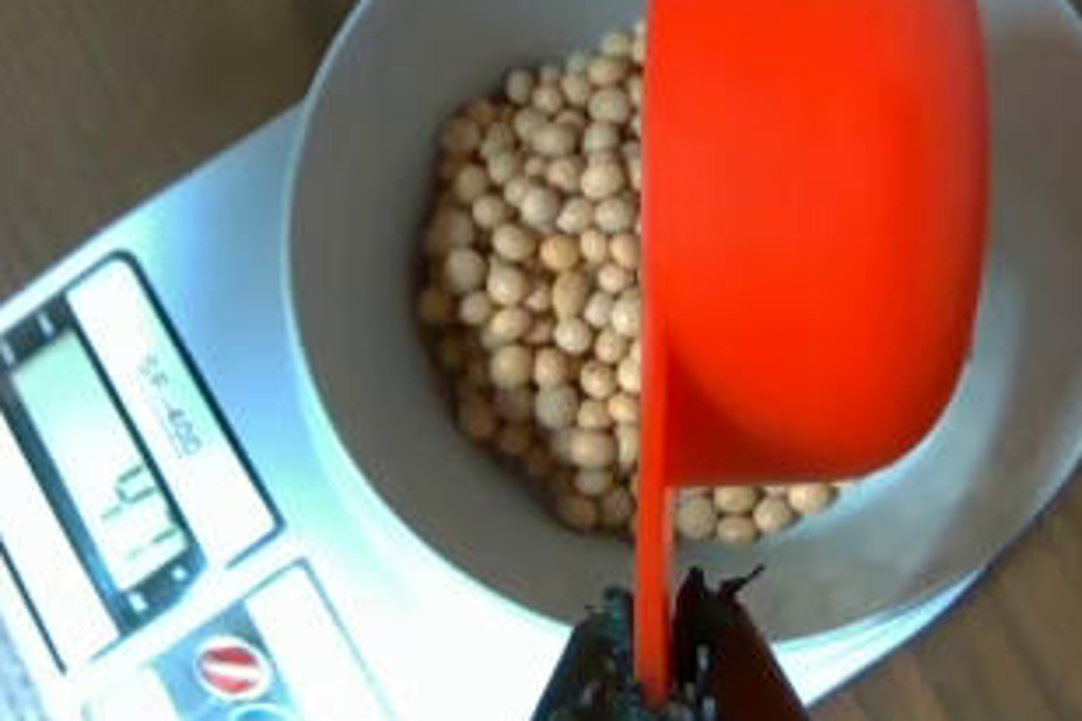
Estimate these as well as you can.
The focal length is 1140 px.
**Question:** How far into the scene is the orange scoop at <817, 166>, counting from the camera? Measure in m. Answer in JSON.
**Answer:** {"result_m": 0.092}

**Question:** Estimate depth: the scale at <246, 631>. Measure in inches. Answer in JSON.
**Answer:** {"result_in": 8.5}

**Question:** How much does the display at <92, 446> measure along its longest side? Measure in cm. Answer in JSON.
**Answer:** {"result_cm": 5.1}

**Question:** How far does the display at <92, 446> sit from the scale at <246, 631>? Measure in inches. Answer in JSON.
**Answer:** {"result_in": 1.9}

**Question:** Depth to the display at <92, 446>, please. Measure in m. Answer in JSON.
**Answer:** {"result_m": 0.227}

